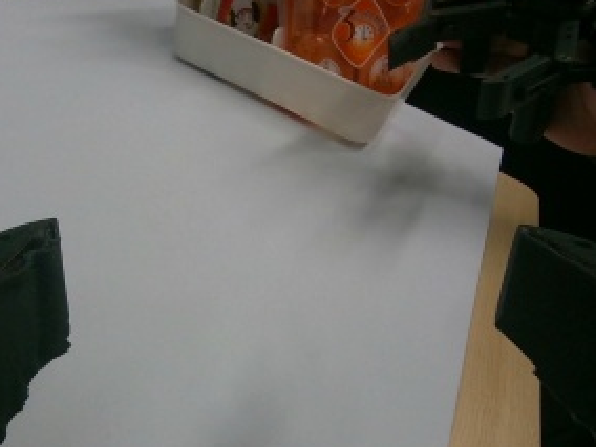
1. Find the distance between the tray at x=288, y=78 and the camera.
395 millimetres
2. Pixel x=101, y=416 and pixel x=154, y=7: how much farther off is the second one?
385 millimetres
3. Estimate the distance from the camera to pixel x=133, y=244.
224 millimetres
4. Could you check which is nearer to the camera, pixel x=59, y=299 or pixel x=303, y=406?
Pixel x=59, y=299
5. how far is it the tray at x=288, y=78 to pixel x=133, y=244
231 millimetres
6. How far into the scene is pixel x=412, y=330, counting from the camera?
254 millimetres
7. Could you estimate how far pixel x=257, y=397 is from the camera?
185 millimetres
